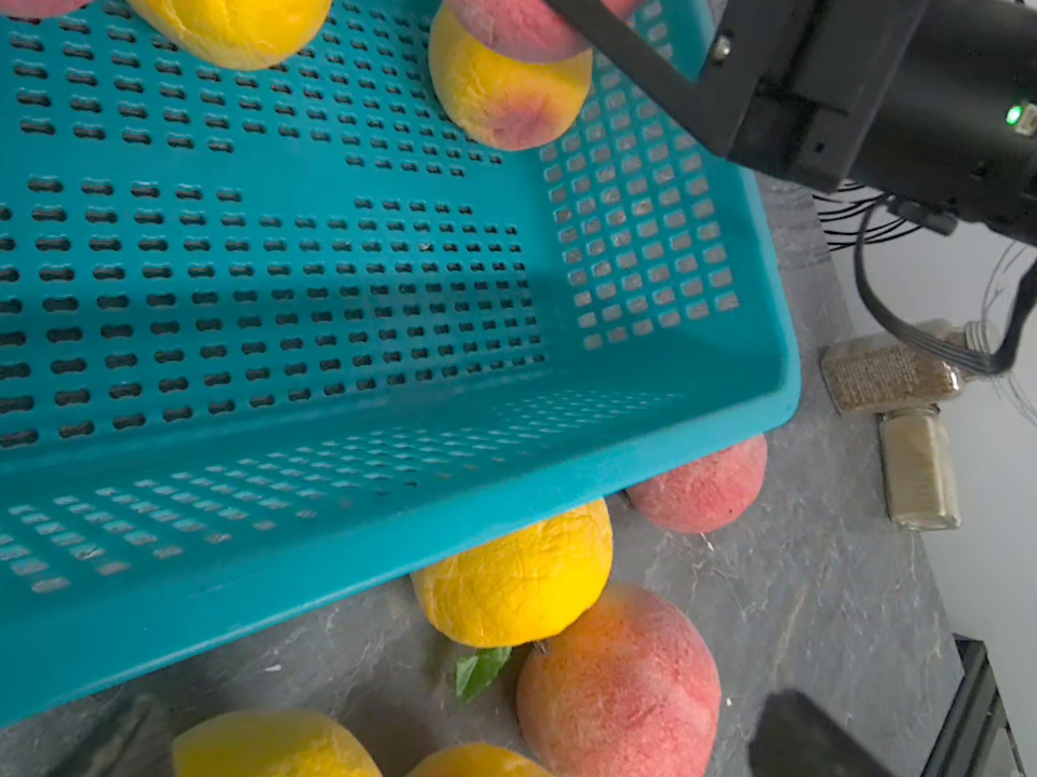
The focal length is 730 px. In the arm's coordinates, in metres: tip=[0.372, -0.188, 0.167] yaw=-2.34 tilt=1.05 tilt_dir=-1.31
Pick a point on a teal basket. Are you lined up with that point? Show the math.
Teal basket: at (52, 344)
Going straight down, the gripper lands at: (85, 664)
Offset right in the picture ≈ -0.025 m
Offset up in the picture ≈ 0.083 m
Picture right, in the arm's axes = (cos(yaw), sin(yaw)) = (cos(-2.34), sin(-2.34)) = (-0.696, -0.718)
Picture up, in the arm's axes = (-sin(yaw), cos(yaw)) = (0.718, -0.696)
Move = offset right · picture right + offset up · picture up = -0.025 · (-0.696, -0.718) + 0.083 · (0.718, -0.696) = (0.077, -0.040) m
Goal = tip + move = (0.372, -0.188) + (0.077, -0.040) = (0.449, -0.228) m
Length of the move = √(0.077² + (-0.040)²) = 0.087 m
Lined up (within 0.02 m)? 0.087 ≥ 0.02, so no
